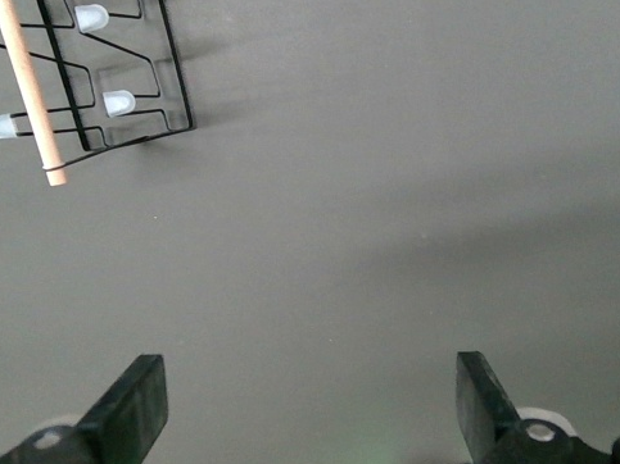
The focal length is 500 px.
Operator: Is the smooth pale wooden rod rightward of where the gripper currently is?
Robot: no
Operator: what's the forward distance to the smooth pale wooden rod from the fingertips along the approach axis
Answer in centimeters. Roughly is fine. Number only.
Robot: 26
